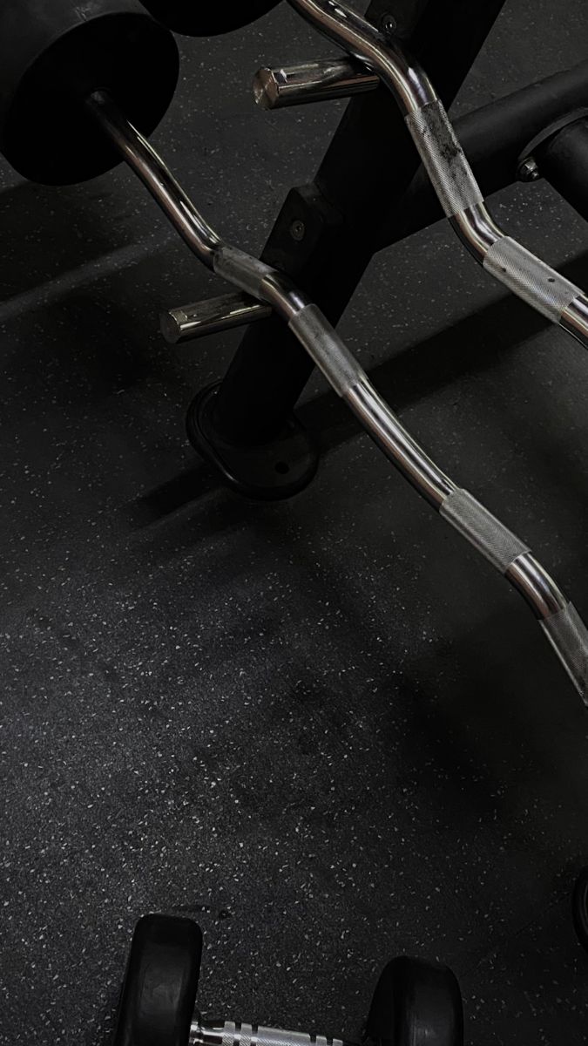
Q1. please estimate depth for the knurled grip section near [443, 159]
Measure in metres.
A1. 1.57

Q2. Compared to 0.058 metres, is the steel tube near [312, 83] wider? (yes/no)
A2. No.

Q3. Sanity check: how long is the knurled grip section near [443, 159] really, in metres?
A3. 0.10

